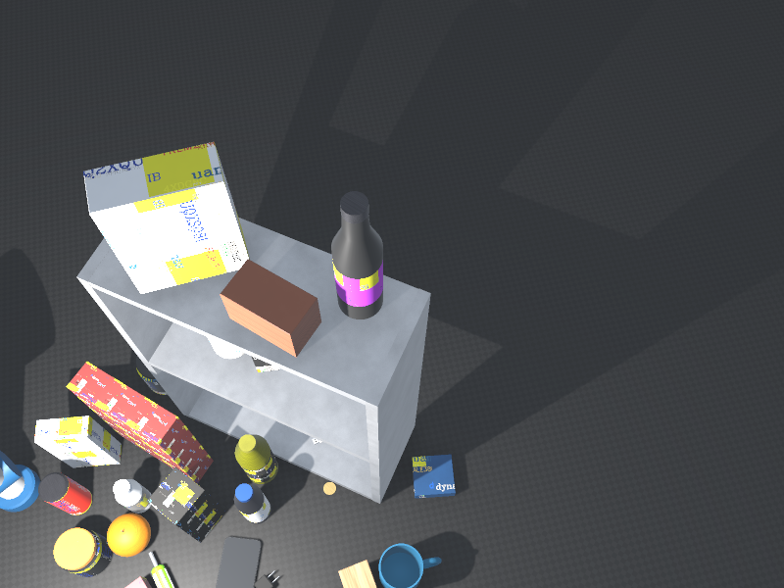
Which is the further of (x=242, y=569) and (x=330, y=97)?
(x=330, y=97)

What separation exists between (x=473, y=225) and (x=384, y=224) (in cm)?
20.5

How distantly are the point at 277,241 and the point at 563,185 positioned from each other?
3.183 feet

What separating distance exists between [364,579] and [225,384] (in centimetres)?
44.0

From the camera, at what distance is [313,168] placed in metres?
1.844

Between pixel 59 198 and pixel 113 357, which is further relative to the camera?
pixel 59 198

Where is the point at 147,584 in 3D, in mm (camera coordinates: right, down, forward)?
(-445, 529, 1410)

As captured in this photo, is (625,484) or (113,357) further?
(113,357)

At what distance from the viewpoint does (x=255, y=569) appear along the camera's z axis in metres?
1.436

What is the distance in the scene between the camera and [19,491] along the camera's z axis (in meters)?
1.459

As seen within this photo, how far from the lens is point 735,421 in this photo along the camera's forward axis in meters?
1.577

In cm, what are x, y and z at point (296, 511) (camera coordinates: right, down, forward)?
(-18.4, 41.8, 149.1)

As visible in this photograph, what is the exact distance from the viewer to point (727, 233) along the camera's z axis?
1.773 metres

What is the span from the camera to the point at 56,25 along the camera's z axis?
203.6 centimetres

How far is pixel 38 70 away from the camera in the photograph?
1970mm

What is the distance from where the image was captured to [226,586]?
4.667 feet

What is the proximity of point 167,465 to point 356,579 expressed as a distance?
44.0 cm

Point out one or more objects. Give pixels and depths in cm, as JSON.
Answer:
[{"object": "bottle", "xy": [256, 459], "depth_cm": 138.6}, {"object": "mug", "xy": [403, 566], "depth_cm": 144.4}]
